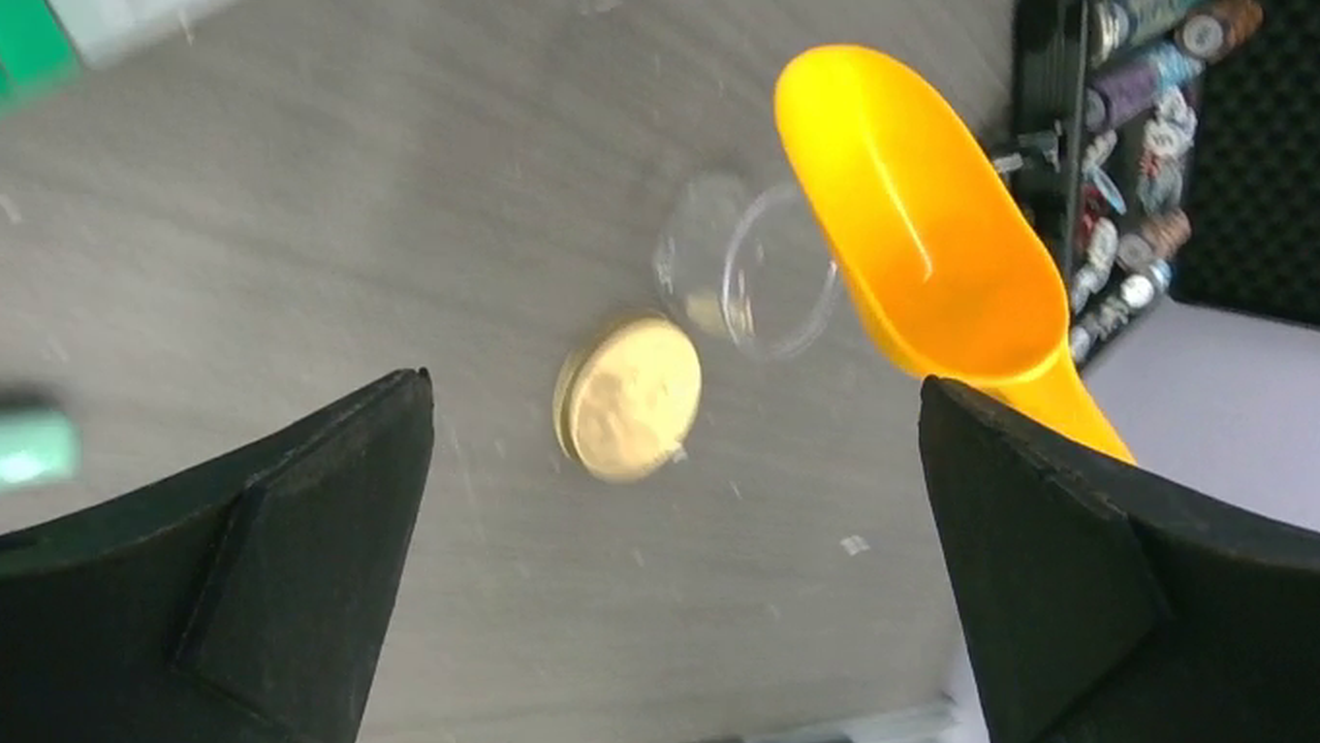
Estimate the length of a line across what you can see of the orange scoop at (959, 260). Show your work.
Actual size ≈ 6.2 cm
Edge pixels: (858, 308), (1030, 228)
Size in pixels = √((1030 − 858)² + (308 − 228)²) = 190 px
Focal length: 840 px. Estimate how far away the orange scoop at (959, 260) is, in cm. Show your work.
Distance = focal length × actual size / size in pixels = 840 × 6.2 / 190 = 27.4 cm
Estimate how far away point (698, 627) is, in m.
0.523
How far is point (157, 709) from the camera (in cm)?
7.3
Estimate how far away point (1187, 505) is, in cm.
8.8
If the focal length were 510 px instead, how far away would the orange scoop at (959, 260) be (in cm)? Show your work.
Distance = focal length × actual size / size in pixels = 510 × 6.2 / 190 = 16.6 cm
